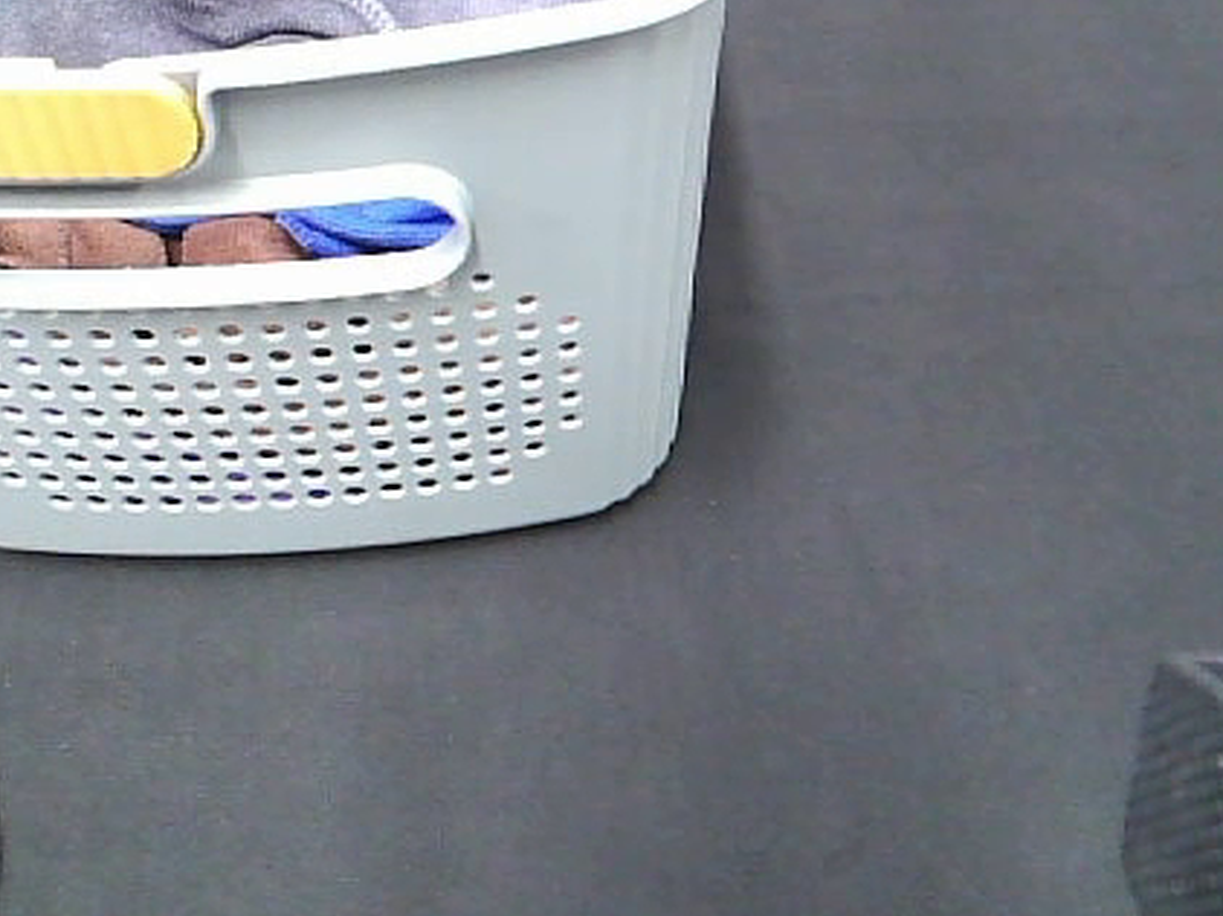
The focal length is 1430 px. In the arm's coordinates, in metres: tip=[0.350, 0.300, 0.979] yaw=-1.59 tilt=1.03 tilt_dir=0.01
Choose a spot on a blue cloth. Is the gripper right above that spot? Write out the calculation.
Blue cloth: at (366, 224)
Going straight down, the gripper lands: below the image
Error right in the image ~ -0.062 m
Error up in the image ~ 0.247 m
Image right, in the arm's axes = (cos(yaw), sin(yaw)) = (cos(-1.59), sin(-1.59)) = (-0.019, -1.000)
Image up, in the arm's axes = (-sin(yaw), cos(yaw)) = (1.000, -0.019)
Move = error right * image right + error up * image up = -0.062 * (-0.019, -1.000) + 0.247 * (1.000, -0.019) = (0.248, 0.057) m
Goal = tip + move = (0.350, 0.300) + (0.248, 0.057) = (0.598, 0.357) m
Length of the move = sqrt(0.248**2 + 0.057**2) = 0.254 m
Lined up (within 0.02 m)? 0.254 >= 0.02, so no
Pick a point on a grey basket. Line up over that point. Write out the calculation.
Grey basket: at (482, 47)
Going straight down, the gripper lands: below the image
Error right in the image ~ -0.017 m
Error up in the image ~ 0.176 m
Image right, in the arm's axes = (cos(yaw), sin(yaw)) = (cos(-1.59), sin(-1.59)) = (-0.019, -1.000)
Image up, in the arm's axes = (-sin(yaw), cos(yaw)) = (1.000, -0.019)
Move = error right * image right + error up * image up = -0.017 * (-0.019, -1.000) + 0.176 * (1.000, -0.019) = (0.176, 0.014) m
Goal = tip + move = (0.350, 0.300) + (0.176, 0.014) = (0.526, 0.314) m
Length of the move = sqrt(0.176**2 + 0.014**2) = 0.177 m
Lined up to begin with (within 0.02 m)? 0.177 >= 0.02, so no
